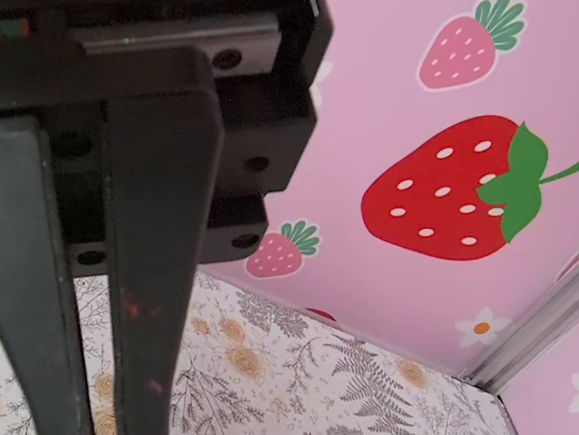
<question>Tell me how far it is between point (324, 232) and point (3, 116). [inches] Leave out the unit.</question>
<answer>25.6</answer>
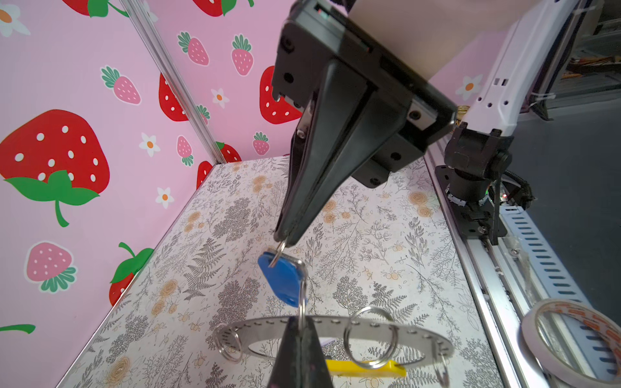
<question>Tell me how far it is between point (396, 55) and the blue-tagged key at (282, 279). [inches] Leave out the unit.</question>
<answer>4.8</answer>
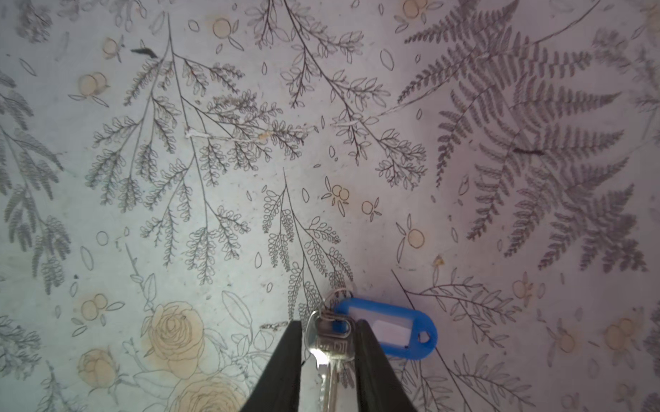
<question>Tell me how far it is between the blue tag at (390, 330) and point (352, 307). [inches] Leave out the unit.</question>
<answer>0.8</answer>
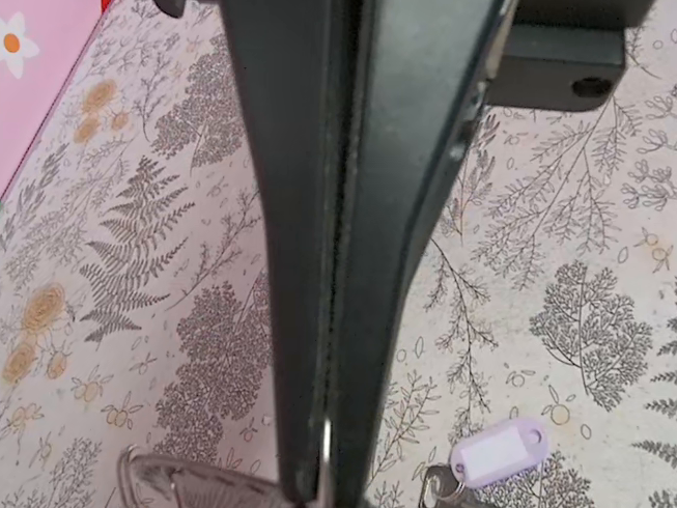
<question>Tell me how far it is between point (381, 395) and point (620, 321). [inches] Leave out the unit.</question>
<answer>12.0</answer>
